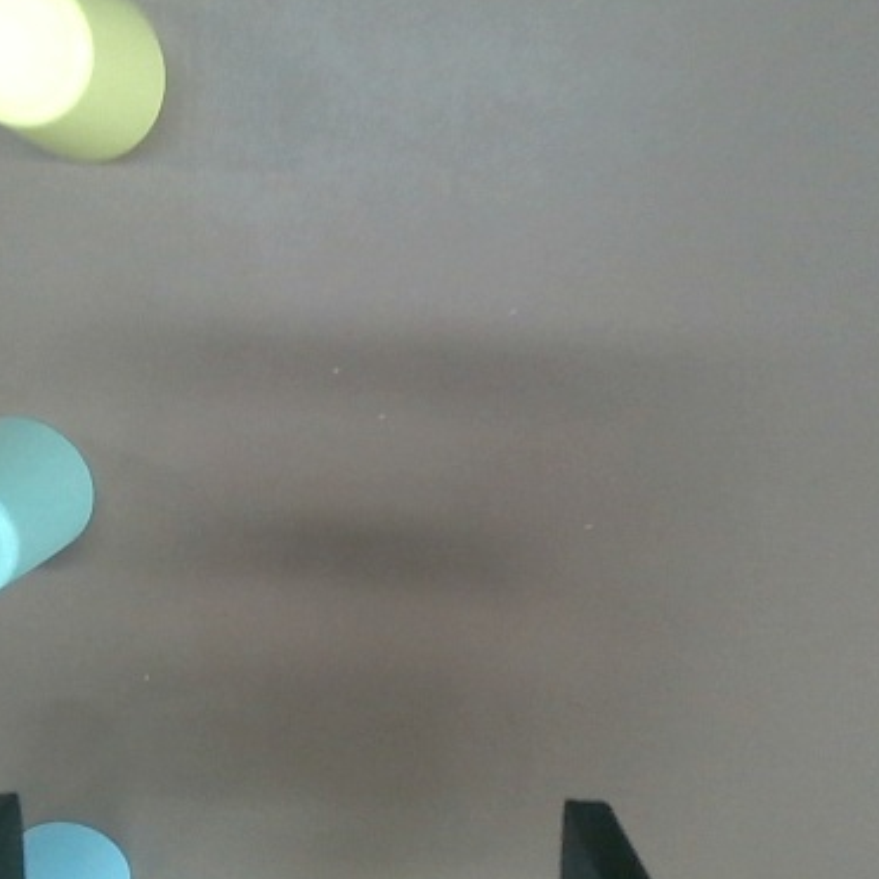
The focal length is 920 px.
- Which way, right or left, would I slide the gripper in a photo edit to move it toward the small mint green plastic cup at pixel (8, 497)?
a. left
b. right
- a
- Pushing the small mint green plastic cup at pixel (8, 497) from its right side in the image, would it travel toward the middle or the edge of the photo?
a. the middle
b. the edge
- b
